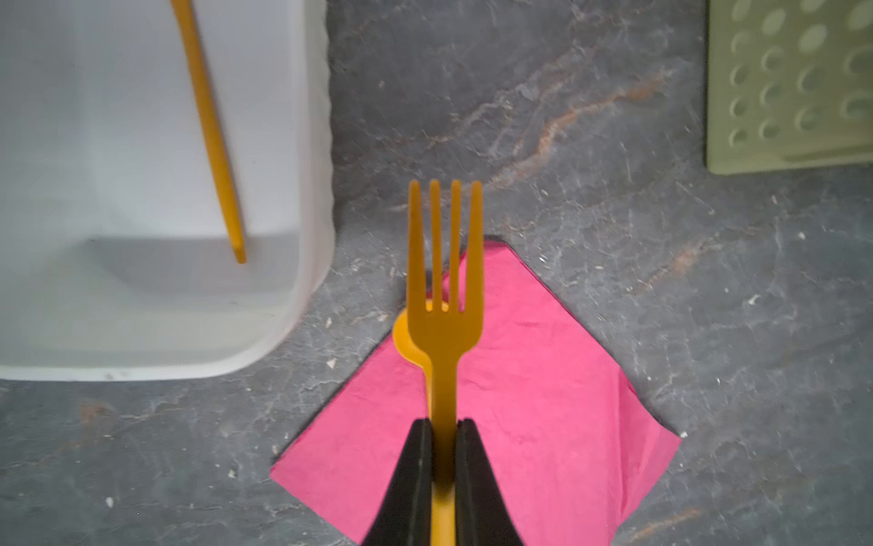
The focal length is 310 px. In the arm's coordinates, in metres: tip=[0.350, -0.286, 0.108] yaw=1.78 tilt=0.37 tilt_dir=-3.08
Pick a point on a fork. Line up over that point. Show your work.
Fork: at (444, 332)
Where the gripper would land: (439, 441)
Error right in the picture ≈ 0.002 m
Error up in the picture ≈ 0.032 m
Picture right, in the arm's axes = (cos(yaw), sin(yaw)) = (cos(1.78), sin(1.78)) = (-0.208, 0.978)
Picture up, in the arm's axes = (-sin(yaw), cos(yaw)) = (-0.978, -0.208)
Move = error right × picture right + error up × picture up = 0.002 × (-0.208, 0.978) + 0.032 × (-0.978, -0.208) = (-0.032, -0.005) m
New position = tip + move = (0.350, -0.286) + (-0.032, -0.005) = (0.318, -0.291) m
Distance to move = √((-0.032)² + (-0.005)²) = 0.032 m
Already lined up (within 0.02 m)? 0.032 ≥ 0.02, so no
